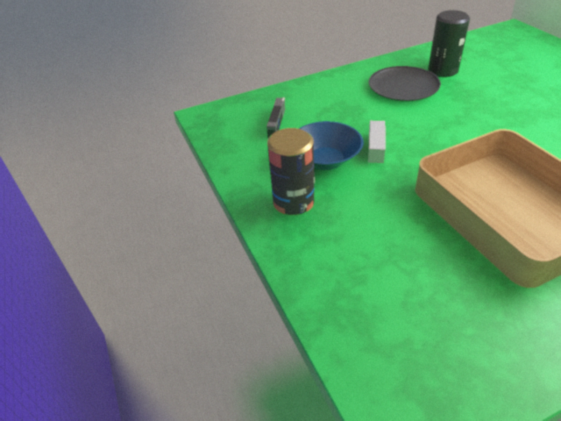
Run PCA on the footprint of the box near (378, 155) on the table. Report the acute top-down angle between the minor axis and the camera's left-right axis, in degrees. 12°
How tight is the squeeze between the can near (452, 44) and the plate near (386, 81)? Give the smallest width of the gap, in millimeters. 9 millimeters
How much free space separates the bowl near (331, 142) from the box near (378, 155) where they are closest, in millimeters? 13 millimeters
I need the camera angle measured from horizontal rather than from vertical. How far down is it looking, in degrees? 43°
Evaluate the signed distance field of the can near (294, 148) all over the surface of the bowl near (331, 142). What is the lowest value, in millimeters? 30 millimeters
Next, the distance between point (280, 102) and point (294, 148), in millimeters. 306 millimeters
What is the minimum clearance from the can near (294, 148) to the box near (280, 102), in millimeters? 150 millimeters
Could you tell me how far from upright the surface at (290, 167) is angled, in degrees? 0°
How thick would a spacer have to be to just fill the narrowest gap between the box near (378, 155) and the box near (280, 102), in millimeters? 171 millimeters
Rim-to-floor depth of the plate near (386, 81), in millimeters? 10 millimeters
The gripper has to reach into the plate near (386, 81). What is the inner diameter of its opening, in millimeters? 143 millimeters
